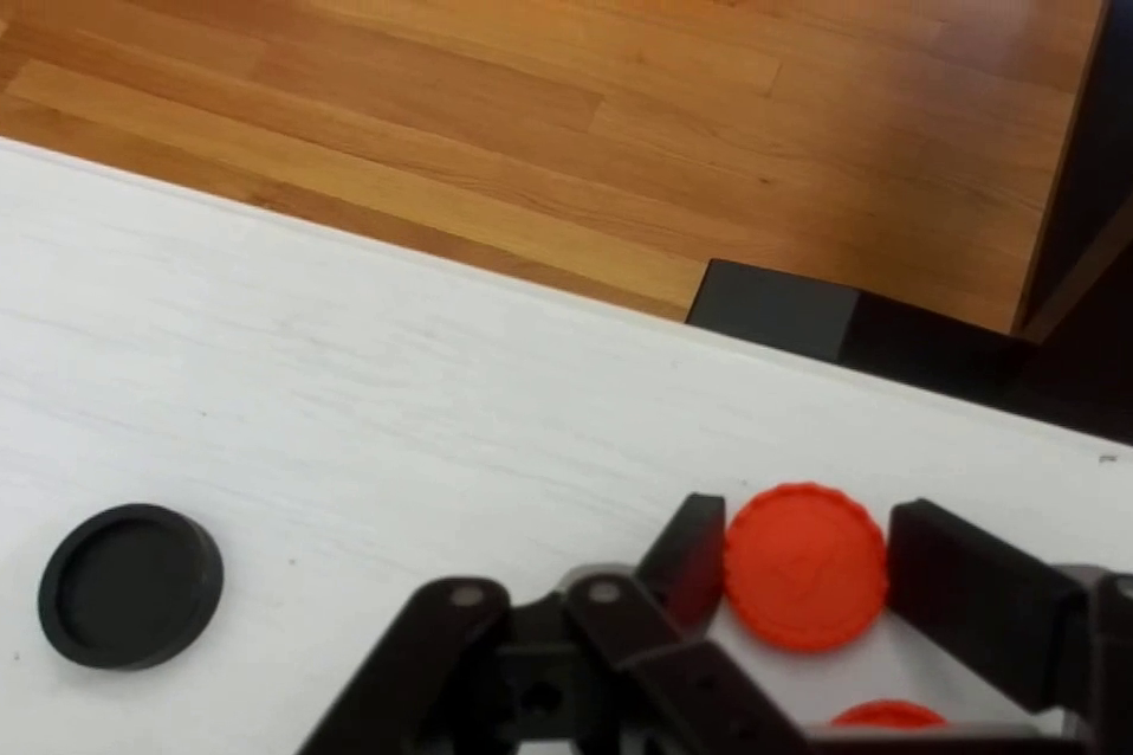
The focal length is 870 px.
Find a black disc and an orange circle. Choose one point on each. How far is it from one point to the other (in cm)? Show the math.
Black disc: pixel (130, 586), depth ≈ 16.4 cm
Orange circle: pixel (805, 568), depth ≈ 16.2 cm
Gap across the image ≈ 12.7 cm
Depth gap = 16.4 - 16.2 = 0.2 cm
Total distance = √(gap across the image² + depth gap²) = √(12.7² + 0.2²) = 12.7 cm
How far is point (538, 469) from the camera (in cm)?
17.3
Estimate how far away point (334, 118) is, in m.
1.007
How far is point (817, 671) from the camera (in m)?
0.158
